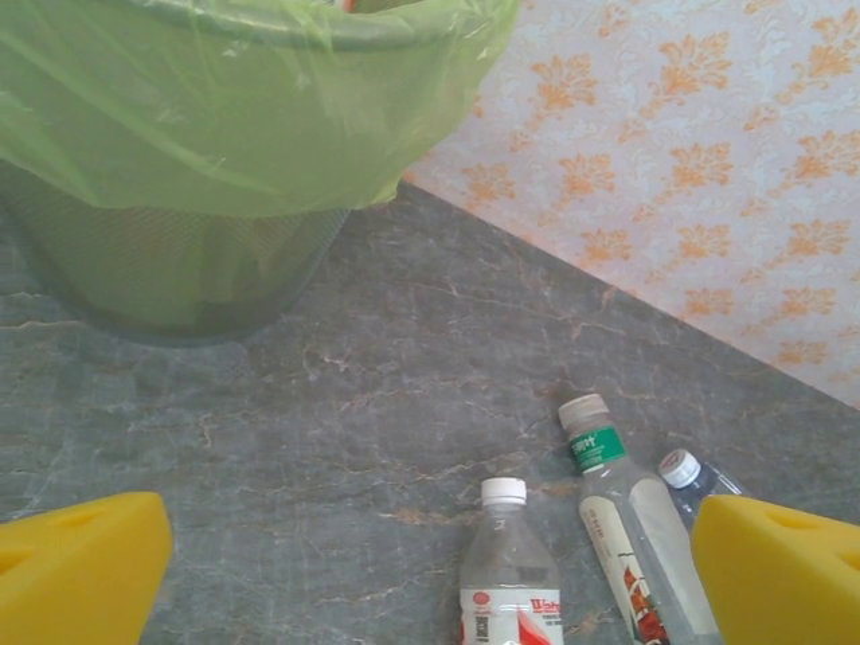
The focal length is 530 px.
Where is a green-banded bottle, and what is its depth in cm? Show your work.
Location: (625, 524)
Edges: (592, 544), (677, 509)
Apparent size = √((677 - 592)² + (544 - 509)²) = 92 px
Real size ≈ 7.1 cm
Depth = focal length × real size / apparent size = 530 × 7.1 / 92 = 40.9 cm
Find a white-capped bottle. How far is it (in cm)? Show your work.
Location: (508, 577)
Edges: (462, 561), (552, 561)
Apparent size = 552 - 462 = 90 px
Real size ≈ 6.0 cm
Depth = focal length × real size / apparent size = 530 × 6.0 / 90 = 35.3 cm
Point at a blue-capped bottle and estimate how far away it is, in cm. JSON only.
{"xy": [688, 470], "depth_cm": 45.7}
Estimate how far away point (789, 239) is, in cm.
49.8
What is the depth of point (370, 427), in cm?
40.2
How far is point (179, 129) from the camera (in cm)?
16.8
